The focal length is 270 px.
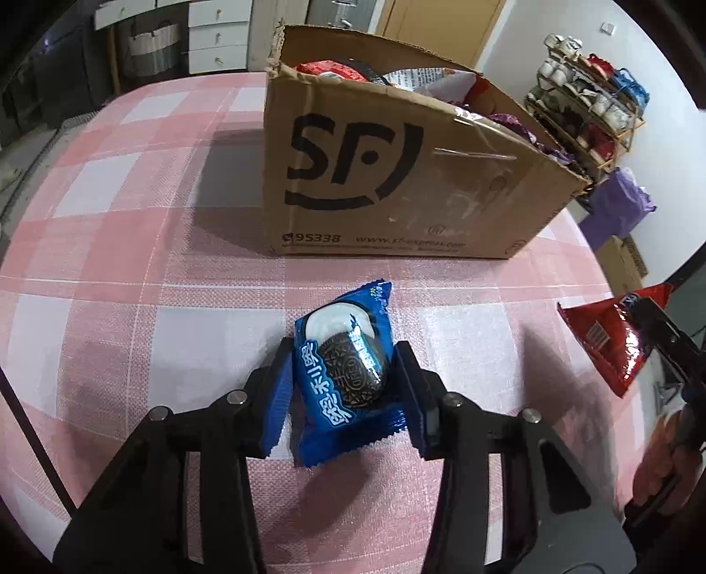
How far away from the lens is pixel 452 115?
0.083m

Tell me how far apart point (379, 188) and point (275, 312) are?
0.268 feet

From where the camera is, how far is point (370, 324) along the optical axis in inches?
4.61

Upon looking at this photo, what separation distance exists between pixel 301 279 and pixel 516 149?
0.433 feet

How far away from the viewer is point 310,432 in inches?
4.03

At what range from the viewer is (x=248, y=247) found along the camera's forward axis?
156mm

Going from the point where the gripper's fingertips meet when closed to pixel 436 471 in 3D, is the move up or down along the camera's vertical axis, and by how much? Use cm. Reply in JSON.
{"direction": "down", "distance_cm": 6.9}

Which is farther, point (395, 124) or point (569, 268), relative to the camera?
point (569, 268)

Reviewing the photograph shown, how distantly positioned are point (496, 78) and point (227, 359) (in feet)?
9.144

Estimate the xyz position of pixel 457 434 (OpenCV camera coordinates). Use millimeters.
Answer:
(30, 42, 59)

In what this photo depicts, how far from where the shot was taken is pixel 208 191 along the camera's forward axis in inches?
6.74

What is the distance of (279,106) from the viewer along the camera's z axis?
0.077m

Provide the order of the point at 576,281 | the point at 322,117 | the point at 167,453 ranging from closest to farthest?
1. the point at 167,453
2. the point at 322,117
3. the point at 576,281

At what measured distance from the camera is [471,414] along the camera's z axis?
0.215 ft

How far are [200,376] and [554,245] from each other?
0.345 metres

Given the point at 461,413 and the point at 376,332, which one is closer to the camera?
the point at 461,413

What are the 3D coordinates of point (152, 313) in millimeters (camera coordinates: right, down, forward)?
(-106, 20, 122)

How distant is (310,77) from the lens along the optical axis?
2.73 inches

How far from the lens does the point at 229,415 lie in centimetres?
6.8

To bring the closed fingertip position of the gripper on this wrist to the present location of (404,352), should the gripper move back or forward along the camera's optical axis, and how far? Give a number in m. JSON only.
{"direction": "back", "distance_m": 0.024}

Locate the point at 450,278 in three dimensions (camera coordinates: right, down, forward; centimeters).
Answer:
(7.3, 0.1, 17.8)

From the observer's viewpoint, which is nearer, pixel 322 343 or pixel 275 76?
pixel 275 76

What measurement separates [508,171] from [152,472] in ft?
0.577

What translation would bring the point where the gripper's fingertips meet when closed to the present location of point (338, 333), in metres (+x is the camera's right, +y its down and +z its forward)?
(-0.003, -0.012, -0.020)

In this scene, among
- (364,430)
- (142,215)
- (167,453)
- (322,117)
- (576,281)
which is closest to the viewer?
(167,453)

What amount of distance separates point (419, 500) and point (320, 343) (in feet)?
0.333

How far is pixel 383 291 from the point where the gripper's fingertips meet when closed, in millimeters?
34
